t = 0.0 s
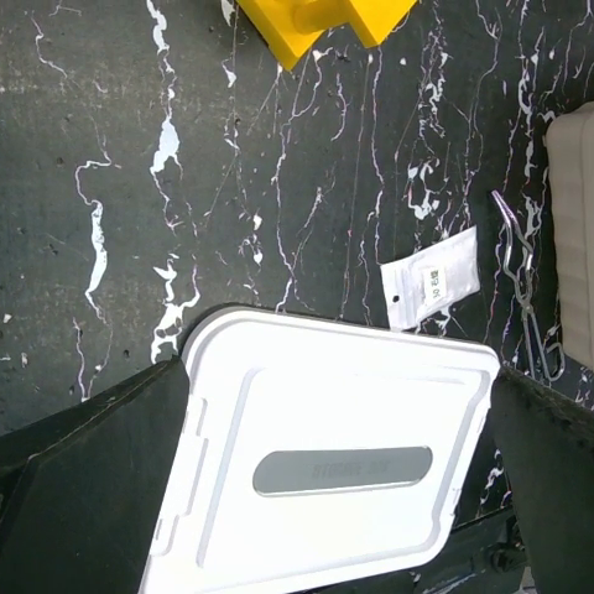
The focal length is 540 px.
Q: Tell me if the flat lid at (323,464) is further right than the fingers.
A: no
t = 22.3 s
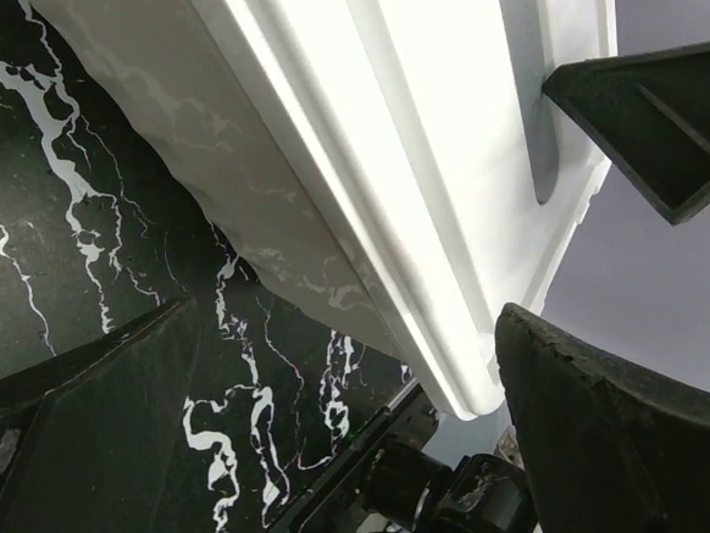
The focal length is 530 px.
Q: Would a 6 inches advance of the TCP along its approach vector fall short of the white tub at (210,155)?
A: no
